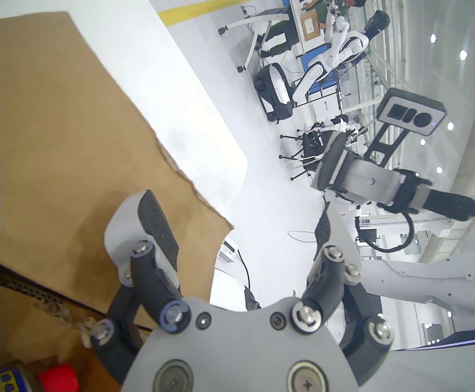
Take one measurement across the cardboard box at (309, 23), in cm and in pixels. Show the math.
Actual size ~ 24.4 cm
Edges: (307, 11), (313, 38)
Size in the image = sqrt((313 - 307)**2 + (38 - 11)**2) = 28 px
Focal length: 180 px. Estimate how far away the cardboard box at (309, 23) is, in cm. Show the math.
Depth = focal length * actual size / size in the image = 180 * 24.4 / 28 = 156.9 cm
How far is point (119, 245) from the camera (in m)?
0.081
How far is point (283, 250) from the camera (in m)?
2.363
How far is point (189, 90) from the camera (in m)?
0.385
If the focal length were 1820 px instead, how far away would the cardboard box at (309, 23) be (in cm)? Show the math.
Depth = focal length * actual size / size in the image = 1820 * 24.4 / 28 = 1586.0 cm
